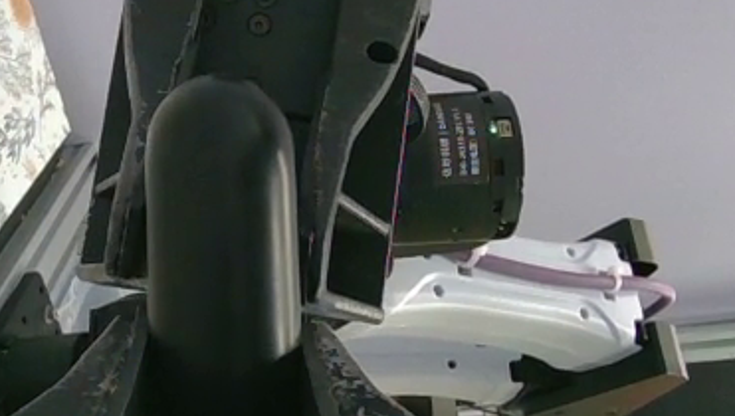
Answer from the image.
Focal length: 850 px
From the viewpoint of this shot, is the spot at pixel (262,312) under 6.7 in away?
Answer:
Yes.
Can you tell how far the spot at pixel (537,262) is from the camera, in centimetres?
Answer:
44.4
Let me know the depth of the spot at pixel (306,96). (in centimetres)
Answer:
22.2
